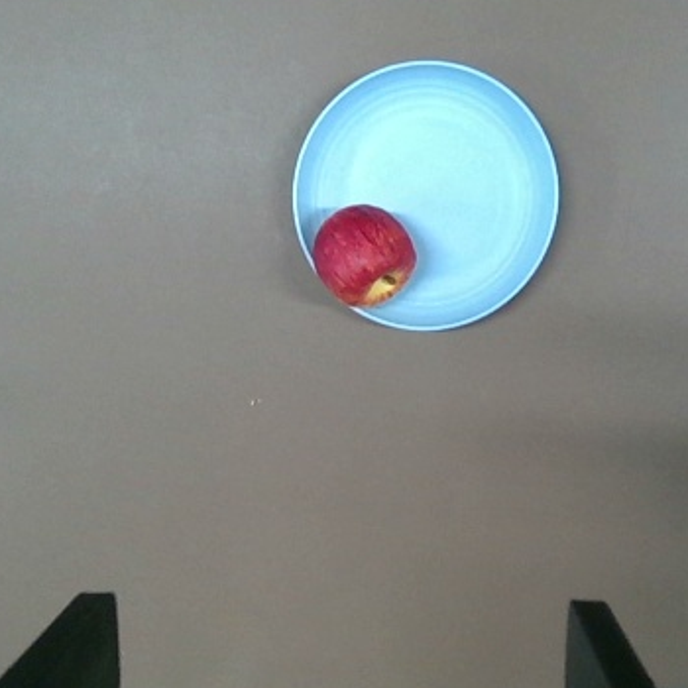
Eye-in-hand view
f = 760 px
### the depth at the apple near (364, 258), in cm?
It's 53.7 cm away.

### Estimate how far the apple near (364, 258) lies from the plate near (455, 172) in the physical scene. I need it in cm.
It comes to 11.1 cm.

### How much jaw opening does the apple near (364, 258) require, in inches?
2.8 in or so.

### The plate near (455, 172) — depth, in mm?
About 586 mm from the camera.

